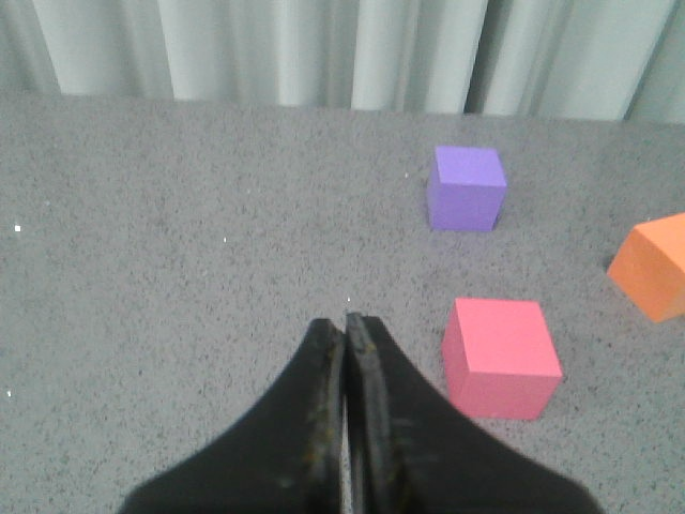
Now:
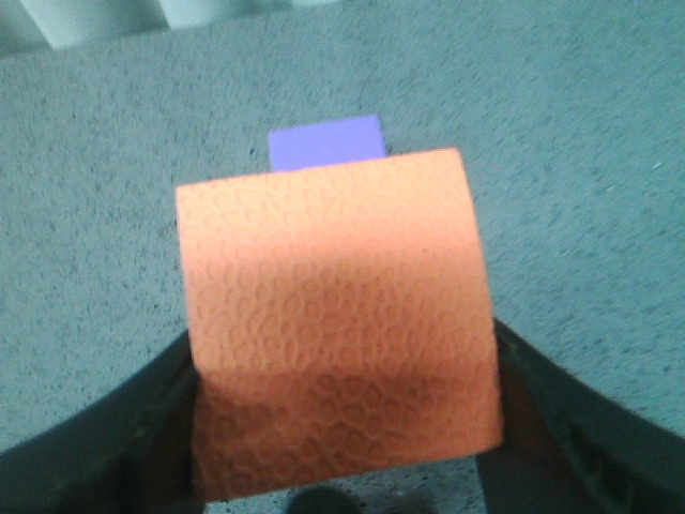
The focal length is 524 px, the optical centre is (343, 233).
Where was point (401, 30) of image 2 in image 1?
[495, 132]
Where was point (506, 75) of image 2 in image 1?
[559, 163]
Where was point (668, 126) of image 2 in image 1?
[654, 201]
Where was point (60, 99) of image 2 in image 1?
[287, 128]
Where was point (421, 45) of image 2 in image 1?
[507, 141]
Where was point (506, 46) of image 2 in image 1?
[559, 150]
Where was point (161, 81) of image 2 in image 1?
[348, 131]
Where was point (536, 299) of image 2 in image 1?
[575, 263]
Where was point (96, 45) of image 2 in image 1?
[309, 108]
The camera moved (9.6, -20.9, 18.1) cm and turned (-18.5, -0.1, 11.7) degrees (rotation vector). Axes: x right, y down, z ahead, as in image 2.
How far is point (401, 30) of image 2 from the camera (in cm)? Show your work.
Same point in image 1: (495, 132)
Lens distortion: small
Without the rotation = (495, 132) rotated by (18.5, 0.1, -11.7) degrees = (471, -96)
Parallax in y = -96 − 30 = -126 px
Pixels from centre = -96 − 233 = -329 px
Depth = (focal length × move down − pixels from centre × move ahead) ÷ parallax = (524 × (-20.9) − (-329) × 18.1) ÷ (-126) = (-10951.6 − (-5954.9)) ÷ (-126) = -4996.7 ÷ (-126) = 39.7 cm
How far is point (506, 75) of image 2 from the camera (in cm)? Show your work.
Same point in image 1: (559, 163)
Lens distortion: small
Without the rotation = (559, 163) rotated by (18.5, 0.1, -11.7) degrees = (546, -73)
Parallax in y = -73 − 75 = -148 px
Pixels from centre = -73 − 233 = -306 px
Depth = (focal length × move down − pixels from centre × move ahead) ÷ parallax = (524 × (-20.9) − (-306) × 18.1) ÷ (-148) = (-10951.6 − (-5538.6)) ÷ (-148) = -5413 ÷ (-148) = 36.6 cm
